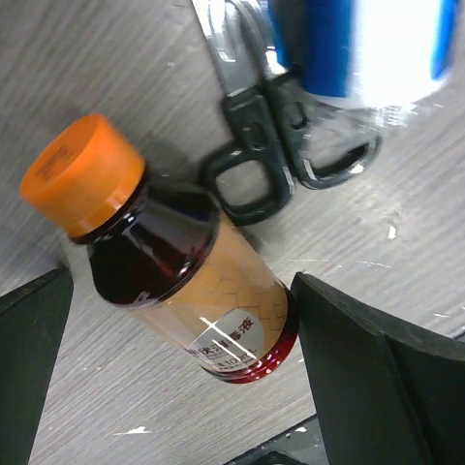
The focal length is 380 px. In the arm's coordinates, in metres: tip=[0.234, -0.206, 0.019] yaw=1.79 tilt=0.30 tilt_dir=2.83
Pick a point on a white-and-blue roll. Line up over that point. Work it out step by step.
White-and-blue roll: at (377, 53)
Where the gripper would land: (179, 277)
Offset right in the picture ≈ 0.040 m
Offset up in the picture ≈ 0.085 m
Picture right, in the arm's axes = (cos(yaw), sin(yaw)) = (cos(1.79), sin(1.79)) = (-0.217, 0.976)
Picture up, in the arm's axes = (-sin(yaw), cos(yaw)) = (-0.976, -0.217)
Move = offset right * picture right + offset up * picture up = 0.040 * (-0.217, 0.976) + 0.085 * (-0.976, -0.217) = (-0.092, 0.021) m
Target = tip + move = (0.234, -0.206) + (-0.092, 0.021) = (0.142, -0.185) m
Length of the move = sqrt((-0.092)^2 + 0.021^2) = 0.094 m
Lined up before the move (within 0.02 m)? 0.094 >= 0.02, so no
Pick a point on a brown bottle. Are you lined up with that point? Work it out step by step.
Brown bottle: at (170, 261)
Where the gripper would land: (179, 277)
Offset right in the picture ≈ -0.007 m
Offset up in the picture ≈ 0.036 m
Picture right, in the arm's axes = (cos(yaw), sin(yaw)) = (cos(1.79), sin(1.79)) = (-0.217, 0.976)
Picture up, in the arm's axes = (-sin(yaw), cos(yaw)) = (-0.976, -0.217)
Move = offset right * picture right + offset up * picture up = -0.007 * (-0.217, 0.976) + 0.036 * (-0.976, -0.217) = (-0.034, -0.015) m
Target = tip + move = (0.234, -0.206) + (-0.034, -0.015) = (0.200, -0.221) m
Length of the move = sqrt((-0.034)^2 + (-0.015)^2) = 0.037 m
Lined up (within 0.02 m)? 0.037 >= 0.02, so no
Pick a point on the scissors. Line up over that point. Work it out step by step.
Scissors: at (269, 125)
Where the gripper would land: (179, 277)
Offset right in the picture ≈ 0.028 m
Offset up in the picture ≈ 0.060 m
Picture right, in the arm's axes = (cos(yaw), sin(yaw)) = (cos(1.79), sin(1.79)) = (-0.217, 0.976)
Picture up, in the arm's axes = (-sin(yaw), cos(yaw)) = (-0.976, -0.217)
Move = offset right * picture right + offset up * picture up = 0.028 * (-0.217, 0.976) + 0.060 * (-0.976, -0.217) = (-0.065, 0.014) m
Target = tip + move = (0.234, -0.206) + (-0.065, 0.014) = (0.169, -0.192) m
Length of the move = sqrt((-0.065)^2 + 0.014^2) = 0.066 m
Lined up before the move (within 0.02 m)? 0.066 >= 0.02, so no
